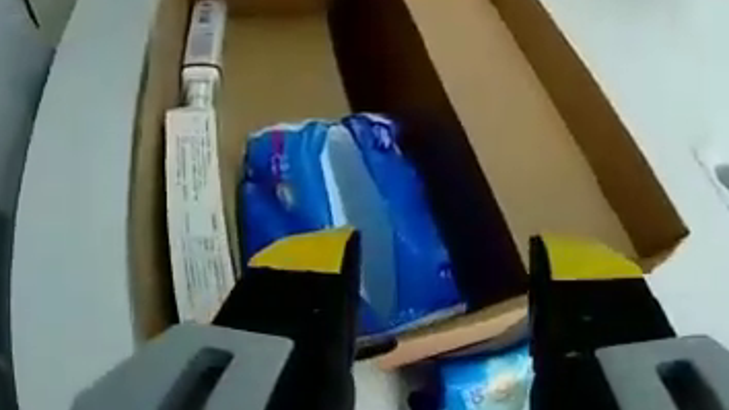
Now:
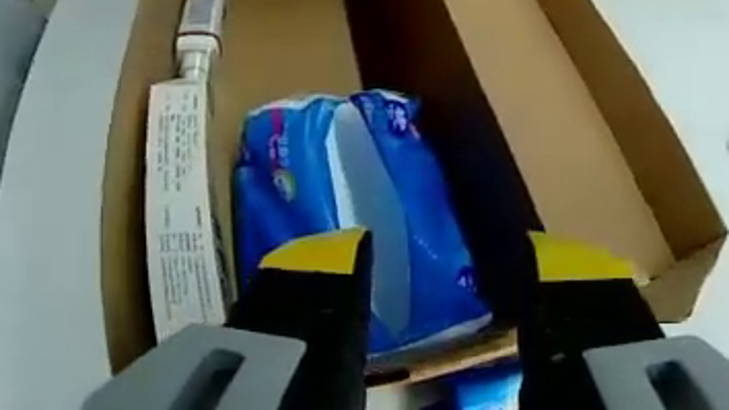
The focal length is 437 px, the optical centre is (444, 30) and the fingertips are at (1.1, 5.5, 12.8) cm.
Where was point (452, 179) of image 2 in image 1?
[431, 188]
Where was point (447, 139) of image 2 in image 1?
[426, 154]
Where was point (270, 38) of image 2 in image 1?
[266, 67]
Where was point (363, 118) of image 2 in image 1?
[352, 137]
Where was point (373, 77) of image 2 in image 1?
[359, 101]
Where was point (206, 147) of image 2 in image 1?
[218, 164]
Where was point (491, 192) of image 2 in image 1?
[465, 199]
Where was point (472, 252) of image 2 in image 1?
[450, 250]
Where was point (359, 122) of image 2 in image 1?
[349, 141]
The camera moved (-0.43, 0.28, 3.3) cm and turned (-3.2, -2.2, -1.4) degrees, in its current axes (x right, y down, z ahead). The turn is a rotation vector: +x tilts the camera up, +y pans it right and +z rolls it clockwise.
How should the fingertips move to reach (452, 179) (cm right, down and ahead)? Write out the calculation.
Match in image 1: (431, 188)
Lens distortion: too large to triangulate
Estimated depth ≈ 19.7 cm
Right of the camera ≈ 0.4 cm
Down from the camera ≈ 7.0 cm
From the fingertips = (right, down, depth) - fingertips = (0.4, 7.0, 19.7) - (1.1, 5.5, 12.8) = (-0.7, 1.5, 6.9) cm
Would the fingertips close on that exact spot? no
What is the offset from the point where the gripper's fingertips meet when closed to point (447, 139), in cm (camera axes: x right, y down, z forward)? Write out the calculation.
Match in image 1: (426, 154)
Lens distortion: too large to triangulate
Estimated depth ≈ 20.8 cm
Right of the camera = (x - centre x) · depth / focal length = (447 - 444) · 20.8 / 437 = 0.1 cm
Down from the camera = (y - centre y) · depth / focal length = (139 - 30) · 20.8 / 437 = 5.2 cm
From the fingertips = (right, down, depth) - fingertips = (0.1, 5.2, 20.8) - (1.1, 5.5, 12.8) = (-1.0, -0.3, 8.0) cm
Would the fingertips close on that exact spot? no
